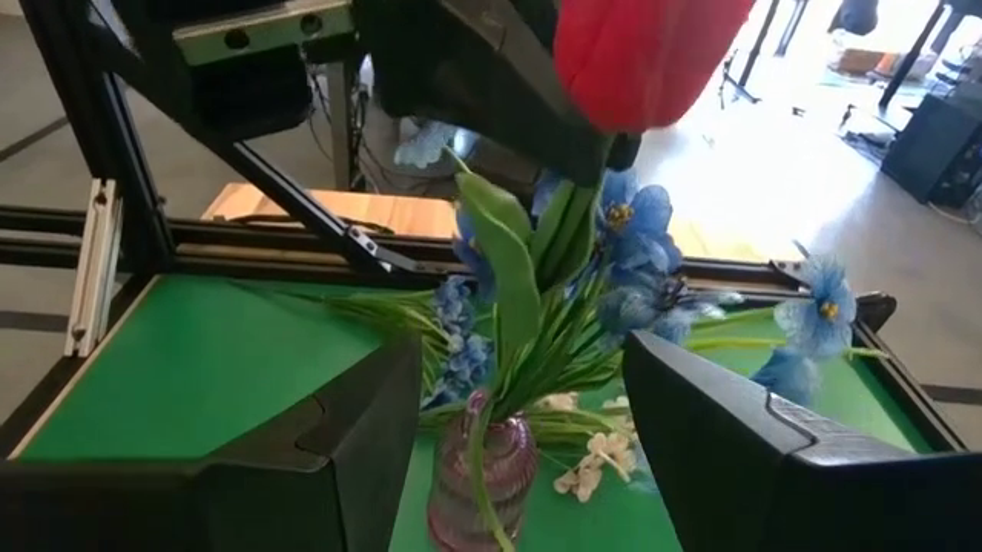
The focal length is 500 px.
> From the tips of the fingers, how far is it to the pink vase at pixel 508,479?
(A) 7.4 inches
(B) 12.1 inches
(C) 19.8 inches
A
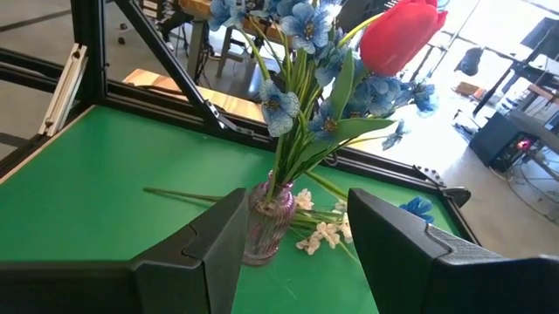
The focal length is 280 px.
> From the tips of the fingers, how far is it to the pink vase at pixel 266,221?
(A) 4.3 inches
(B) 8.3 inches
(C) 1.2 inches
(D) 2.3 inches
B
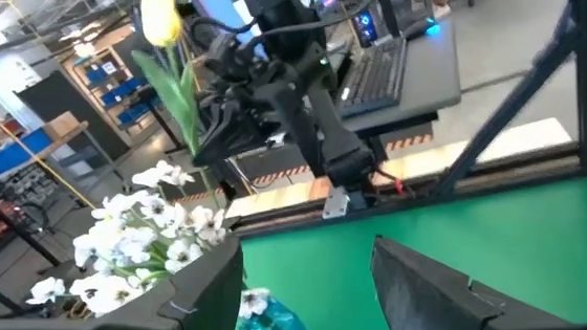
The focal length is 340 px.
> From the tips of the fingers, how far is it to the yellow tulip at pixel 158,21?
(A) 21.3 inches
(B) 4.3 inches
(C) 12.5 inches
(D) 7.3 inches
C
